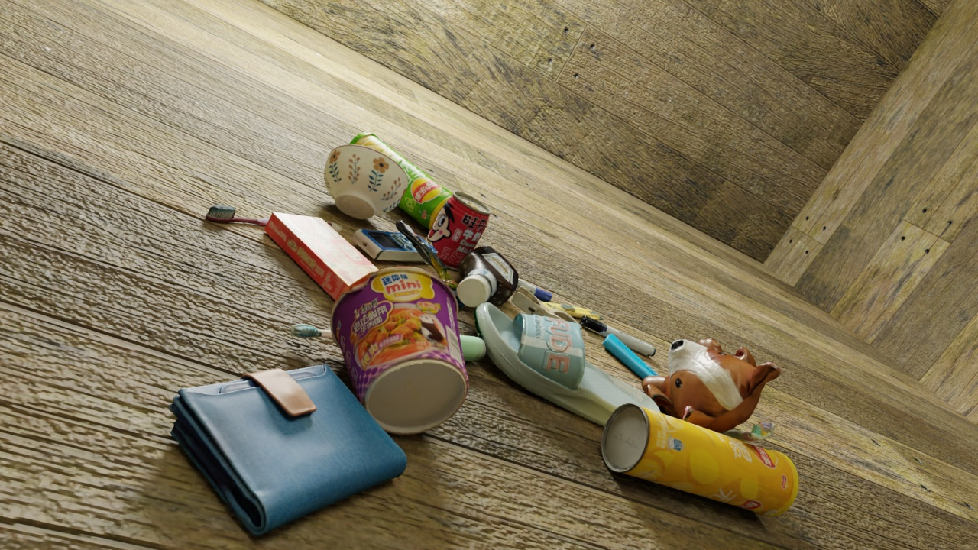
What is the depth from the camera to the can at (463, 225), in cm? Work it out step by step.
Opposite edges: (478, 200), (443, 263)
Real size across the view ≈ 10.1 cm
Size in pixels = √((478 - 443)² + (263 - 200)²) = 72 px
Focal length ≈ 700 px
Depth = focal length × real size / size in pixels = 700 × 10.1 / 72 = 98.2 cm
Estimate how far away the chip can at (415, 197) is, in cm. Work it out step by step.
Opposite edges: (349, 142), (439, 210)
Real size across the view ≈ 17.7 cm
Size in pixels = √((439 - 349)² + (210 - 142)²) = 113 px
Depth = focal length × real size / size in pixels = 700 × 17.7 / 113 = 109.6 cm
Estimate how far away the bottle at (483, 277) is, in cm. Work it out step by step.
Opposite edges: (457, 284), (517, 284)
Real size across the view ≈ 7.7 cm
Size in pixels = 517 - 457 = 60 px
Depth = focal length × real size / size in pixels = 700 × 7.7 / 60 = 89.8 cm
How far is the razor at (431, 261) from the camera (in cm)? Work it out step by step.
Opposite edges: (399, 221), (456, 287)
Real size across the view ≈ 10.9 cm
Size in pixels = √((456 - 399)² + (287 - 221)²) = 87 px
Depth = focal length × real size / size in pixels = 700 × 10.9 / 87 = 87.7 cm
